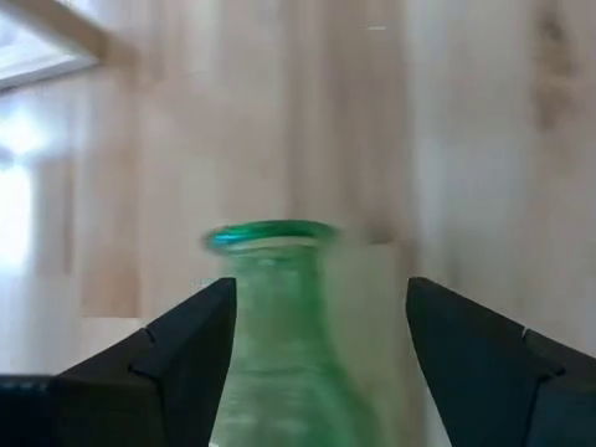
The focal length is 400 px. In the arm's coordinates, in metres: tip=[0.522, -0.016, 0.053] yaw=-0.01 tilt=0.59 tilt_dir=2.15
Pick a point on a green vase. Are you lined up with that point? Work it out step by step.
Green vase: at (292, 405)
Where the gripper would land: (362, 292)
Offset right in the image ≈ -0.028 m
Offset up in the image ≈ -0.044 m
Image right, in the arm's axes = (cos(yaw), sin(yaw)) = (cos(-0.01), sin(-0.01)) = (1.000, -0.010)
Image up, in the arm's axes = (-sin(yaw), cos(yaw)) = (0.010, 1.000)
Move = offset right × image right + offset up × image up = -0.028 × (1.000, -0.010) + (-0.044) × (0.010, 1.000) = (-0.028, -0.044) m
Target = tip + move = (0.522, -0.016) + (-0.028, -0.044) = (0.494, -0.060) m
Length of the move = √((-0.028)² + (-0.044)²) = 0.052 m
Lined up (within 0.02 m)? 0.052 ≥ 0.02, so no
